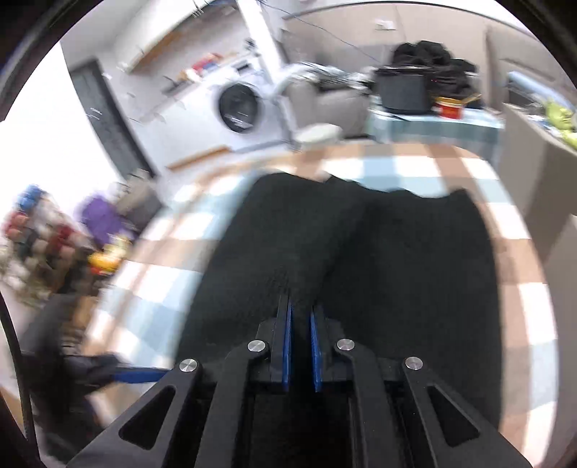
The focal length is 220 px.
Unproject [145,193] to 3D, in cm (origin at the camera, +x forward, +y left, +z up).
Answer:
(136.2, 117.3, 41.3)

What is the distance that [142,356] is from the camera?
22.0cm

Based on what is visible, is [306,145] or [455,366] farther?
[306,145]

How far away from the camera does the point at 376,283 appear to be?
0.18 meters

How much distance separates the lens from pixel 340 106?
1371 mm

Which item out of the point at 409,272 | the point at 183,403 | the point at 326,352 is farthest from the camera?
the point at 409,272

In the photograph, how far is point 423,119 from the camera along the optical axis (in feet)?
2.29

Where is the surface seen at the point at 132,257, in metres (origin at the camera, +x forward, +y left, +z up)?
(0.409, 0.387, -0.025)

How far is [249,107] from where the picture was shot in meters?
1.80

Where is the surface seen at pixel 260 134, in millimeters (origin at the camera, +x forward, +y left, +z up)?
(1968, 369, 1123)

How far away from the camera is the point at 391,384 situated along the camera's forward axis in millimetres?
62

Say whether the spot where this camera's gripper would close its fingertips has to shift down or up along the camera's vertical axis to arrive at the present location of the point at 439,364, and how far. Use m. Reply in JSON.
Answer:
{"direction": "down", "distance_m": 0.051}

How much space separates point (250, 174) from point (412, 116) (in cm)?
77.3

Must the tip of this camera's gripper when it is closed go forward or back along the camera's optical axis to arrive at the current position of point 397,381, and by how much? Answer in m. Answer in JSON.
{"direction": "back", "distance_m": 0.068}

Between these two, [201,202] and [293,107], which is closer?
[201,202]

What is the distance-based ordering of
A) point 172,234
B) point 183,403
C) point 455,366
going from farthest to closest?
point 172,234
point 455,366
point 183,403

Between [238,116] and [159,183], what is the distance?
173.0 centimetres

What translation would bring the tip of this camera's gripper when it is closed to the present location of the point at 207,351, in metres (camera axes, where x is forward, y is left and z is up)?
(0.027, 0.076, -0.051)

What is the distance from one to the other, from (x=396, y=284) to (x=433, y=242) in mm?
68

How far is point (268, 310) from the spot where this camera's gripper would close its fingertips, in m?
0.05

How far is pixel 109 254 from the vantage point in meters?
0.78

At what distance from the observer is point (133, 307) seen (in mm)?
292

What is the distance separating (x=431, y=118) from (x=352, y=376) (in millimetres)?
1018

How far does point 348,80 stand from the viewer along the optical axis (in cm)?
130.9

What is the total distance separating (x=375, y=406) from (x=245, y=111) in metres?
2.33

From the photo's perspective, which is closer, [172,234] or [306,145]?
[172,234]

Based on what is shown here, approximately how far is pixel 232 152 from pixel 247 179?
2.10 m
